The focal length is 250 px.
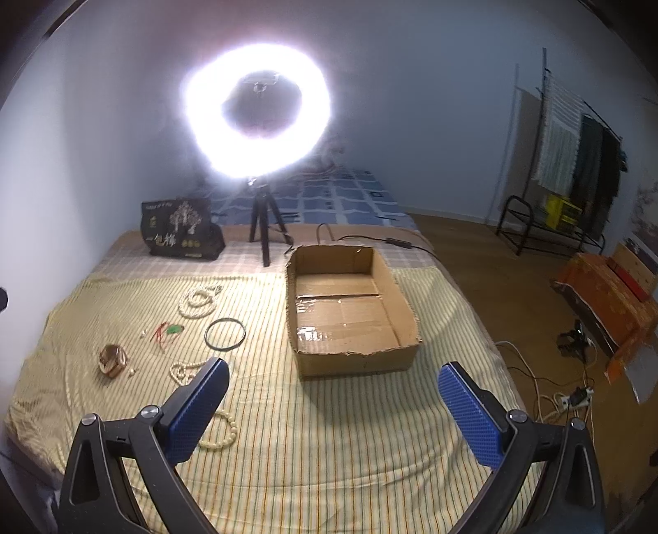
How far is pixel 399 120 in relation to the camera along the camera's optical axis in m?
1.46

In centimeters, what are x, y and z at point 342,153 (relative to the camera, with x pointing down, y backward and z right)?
(-66.9, -114.5, 5.6)

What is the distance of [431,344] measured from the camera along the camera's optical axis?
0.39 meters

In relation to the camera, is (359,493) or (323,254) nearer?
(359,493)

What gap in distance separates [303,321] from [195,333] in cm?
18.6

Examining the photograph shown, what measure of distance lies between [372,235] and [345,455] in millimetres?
580

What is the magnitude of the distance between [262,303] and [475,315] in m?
0.43

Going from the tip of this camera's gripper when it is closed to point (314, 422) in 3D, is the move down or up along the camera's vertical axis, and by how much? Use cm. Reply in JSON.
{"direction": "down", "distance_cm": 13.0}

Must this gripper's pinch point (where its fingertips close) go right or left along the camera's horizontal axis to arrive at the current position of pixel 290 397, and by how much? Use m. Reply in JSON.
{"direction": "left", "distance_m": 0.055}

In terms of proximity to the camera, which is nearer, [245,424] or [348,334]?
[245,424]

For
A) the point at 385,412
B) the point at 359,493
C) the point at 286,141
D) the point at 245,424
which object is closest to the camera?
the point at 359,493

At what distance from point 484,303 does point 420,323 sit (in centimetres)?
84.9

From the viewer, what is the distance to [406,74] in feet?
4.04

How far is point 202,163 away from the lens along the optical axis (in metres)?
1.08

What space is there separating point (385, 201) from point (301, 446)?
101.8 centimetres

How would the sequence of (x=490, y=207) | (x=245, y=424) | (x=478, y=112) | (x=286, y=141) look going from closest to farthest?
(x=245, y=424)
(x=286, y=141)
(x=478, y=112)
(x=490, y=207)

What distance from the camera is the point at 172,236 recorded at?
0.53 metres

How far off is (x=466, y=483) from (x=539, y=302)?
1.34 meters

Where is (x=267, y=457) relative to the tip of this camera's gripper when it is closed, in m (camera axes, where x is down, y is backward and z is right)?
(0.159, -0.105, -0.074)

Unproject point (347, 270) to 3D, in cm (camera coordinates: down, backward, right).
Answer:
(-3.3, -52.7, 3.3)

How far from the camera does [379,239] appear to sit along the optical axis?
682 mm

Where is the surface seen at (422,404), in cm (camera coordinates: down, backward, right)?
(16.0, -30.0, 12.2)

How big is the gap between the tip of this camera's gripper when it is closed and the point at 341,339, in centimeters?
25.5

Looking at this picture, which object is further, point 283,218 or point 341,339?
point 283,218

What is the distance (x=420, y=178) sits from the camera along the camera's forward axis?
5.662 ft

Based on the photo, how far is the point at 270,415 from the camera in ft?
0.92

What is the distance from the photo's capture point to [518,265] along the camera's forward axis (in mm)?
1371
